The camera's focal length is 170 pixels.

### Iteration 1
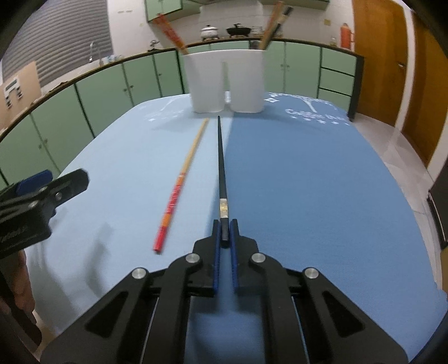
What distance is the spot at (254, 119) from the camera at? ~10.9 inches
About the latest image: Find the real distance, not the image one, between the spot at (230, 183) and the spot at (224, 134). ~4.2 inches

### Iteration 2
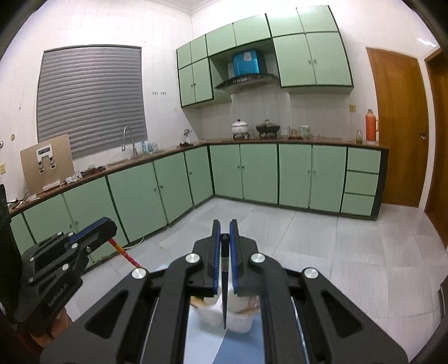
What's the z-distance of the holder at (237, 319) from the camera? ~10.9 inches

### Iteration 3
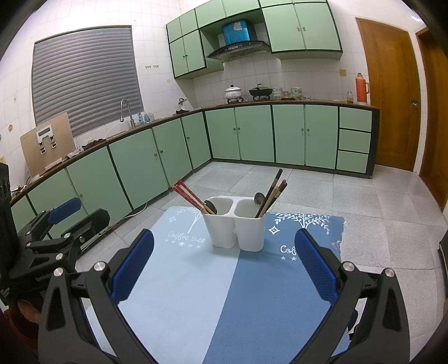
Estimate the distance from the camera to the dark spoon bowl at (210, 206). ~16.9 inches
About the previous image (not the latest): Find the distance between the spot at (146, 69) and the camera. ~71.3 inches
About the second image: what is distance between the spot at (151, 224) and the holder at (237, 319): ~60.8 inches
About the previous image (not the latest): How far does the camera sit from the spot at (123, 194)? ~53.1 inches
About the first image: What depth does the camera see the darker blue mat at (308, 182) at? ~6.5 inches
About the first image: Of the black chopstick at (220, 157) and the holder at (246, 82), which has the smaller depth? The black chopstick
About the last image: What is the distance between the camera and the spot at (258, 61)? ~75.2 inches
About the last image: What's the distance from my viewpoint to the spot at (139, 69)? ~68.2 inches
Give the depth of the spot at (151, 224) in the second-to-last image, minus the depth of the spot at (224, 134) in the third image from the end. 53.5 inches
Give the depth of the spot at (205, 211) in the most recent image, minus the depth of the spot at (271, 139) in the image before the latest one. -54.8 inches
